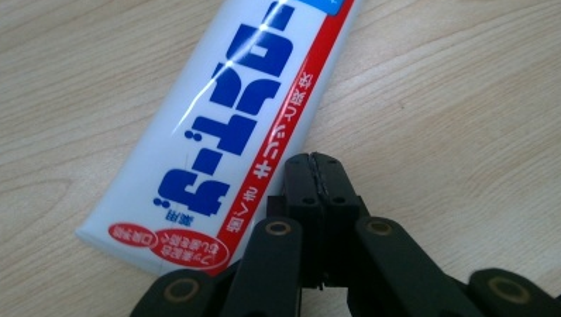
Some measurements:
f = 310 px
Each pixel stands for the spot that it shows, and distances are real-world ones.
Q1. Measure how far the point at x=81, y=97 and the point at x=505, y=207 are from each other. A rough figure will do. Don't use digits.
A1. one hundred seventy-five millimetres

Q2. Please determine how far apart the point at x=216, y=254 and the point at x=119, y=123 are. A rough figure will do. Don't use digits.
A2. sixty-three millimetres

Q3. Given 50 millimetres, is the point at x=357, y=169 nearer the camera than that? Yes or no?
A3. no

